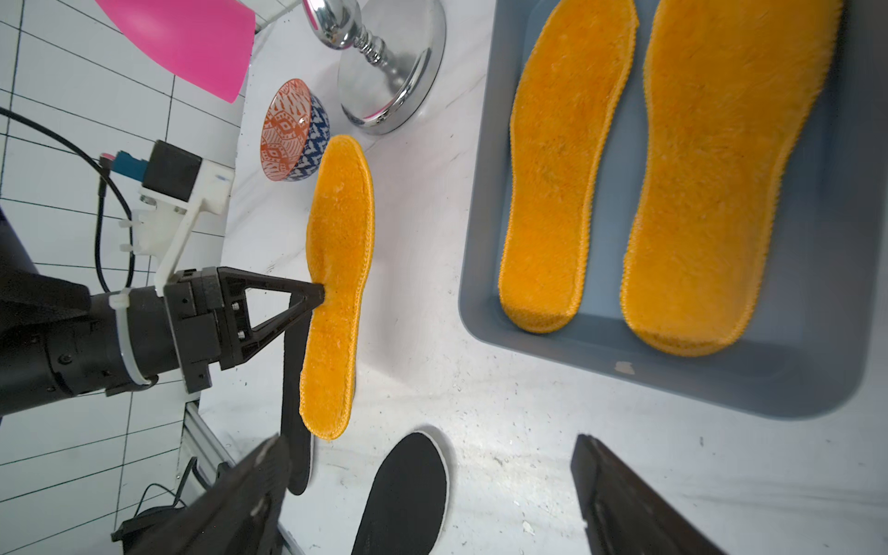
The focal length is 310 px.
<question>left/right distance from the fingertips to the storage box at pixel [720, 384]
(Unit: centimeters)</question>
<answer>Right 15.3 cm</answer>
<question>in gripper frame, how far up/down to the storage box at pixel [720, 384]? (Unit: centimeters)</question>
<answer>Down 3.3 cm</answer>
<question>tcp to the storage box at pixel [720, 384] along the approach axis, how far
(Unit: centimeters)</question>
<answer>About 6.3 cm</answer>
